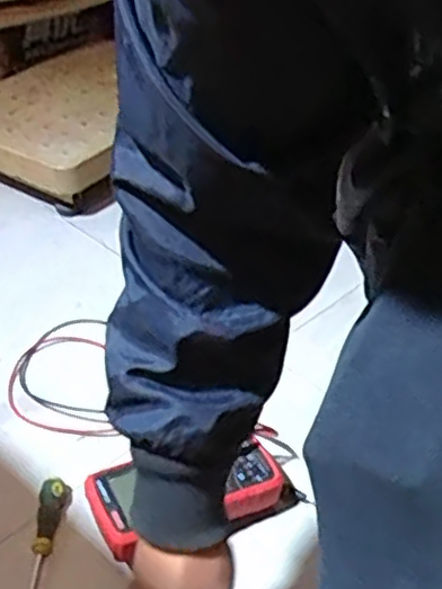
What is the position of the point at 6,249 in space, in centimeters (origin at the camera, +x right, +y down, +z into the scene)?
(-31.9, -6.4, 109.8)

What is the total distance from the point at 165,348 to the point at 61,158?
0.761 meters

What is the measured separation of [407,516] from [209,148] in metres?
0.191

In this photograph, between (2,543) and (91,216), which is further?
(91,216)

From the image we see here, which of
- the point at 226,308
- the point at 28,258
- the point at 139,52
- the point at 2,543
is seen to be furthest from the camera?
the point at 28,258

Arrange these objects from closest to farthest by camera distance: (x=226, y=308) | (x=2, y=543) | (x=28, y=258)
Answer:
(x=226, y=308), (x=2, y=543), (x=28, y=258)

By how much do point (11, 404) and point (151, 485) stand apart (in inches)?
17.45

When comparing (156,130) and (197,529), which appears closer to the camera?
(156,130)

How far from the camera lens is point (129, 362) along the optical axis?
17.49 inches

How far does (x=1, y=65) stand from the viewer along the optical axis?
4.581 feet

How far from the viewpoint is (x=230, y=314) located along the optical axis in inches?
16.94

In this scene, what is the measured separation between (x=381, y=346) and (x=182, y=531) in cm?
20.4

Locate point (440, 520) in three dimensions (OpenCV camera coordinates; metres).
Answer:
(0.094, 0.097, 0.298)

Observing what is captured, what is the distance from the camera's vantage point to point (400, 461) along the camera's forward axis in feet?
1.030

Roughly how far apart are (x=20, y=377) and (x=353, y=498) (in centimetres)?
65.3

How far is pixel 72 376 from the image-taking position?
93.0cm

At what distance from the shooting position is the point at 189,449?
43.9cm

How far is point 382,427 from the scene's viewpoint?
12.85 inches

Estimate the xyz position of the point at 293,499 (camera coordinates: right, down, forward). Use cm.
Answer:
(7.5, 21.3, 72.9)

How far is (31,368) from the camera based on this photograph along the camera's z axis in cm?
90.8

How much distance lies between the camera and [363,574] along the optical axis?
0.996 feet

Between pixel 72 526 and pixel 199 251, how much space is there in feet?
1.384

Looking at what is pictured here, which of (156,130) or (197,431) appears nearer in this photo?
(156,130)
